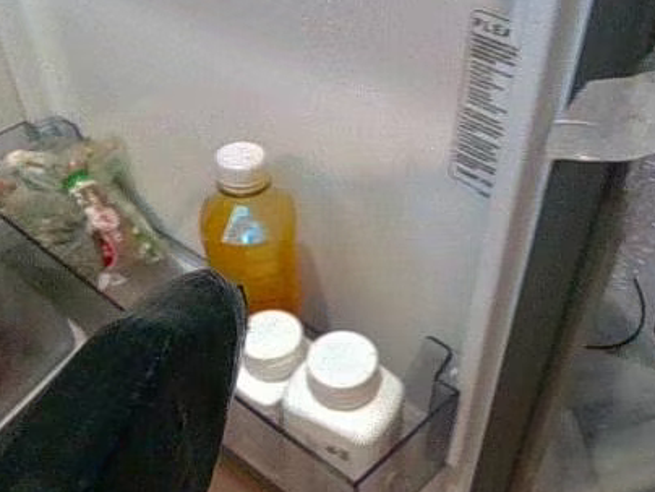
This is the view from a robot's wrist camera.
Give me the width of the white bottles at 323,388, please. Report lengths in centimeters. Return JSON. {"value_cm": 6.6}
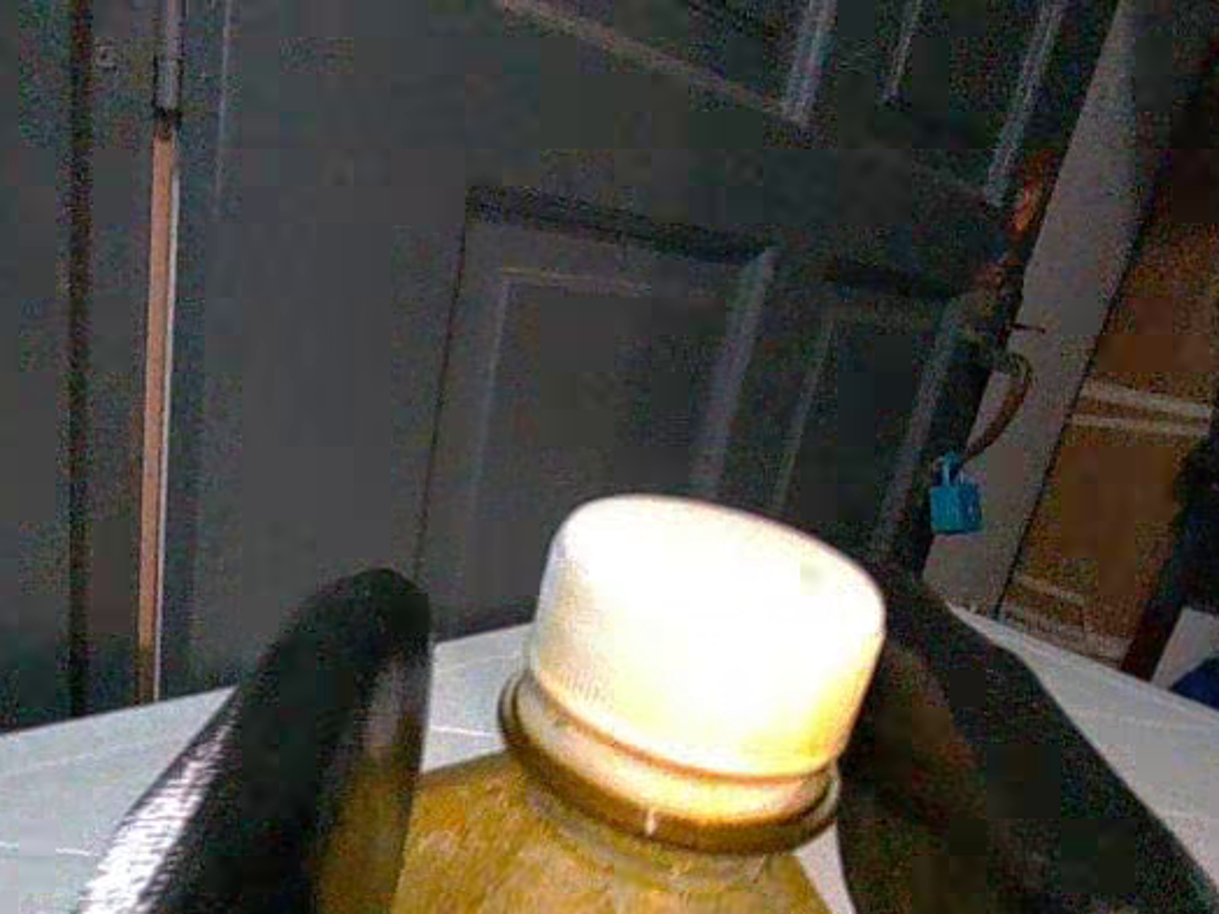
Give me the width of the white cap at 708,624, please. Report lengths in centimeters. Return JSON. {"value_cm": 2.8}
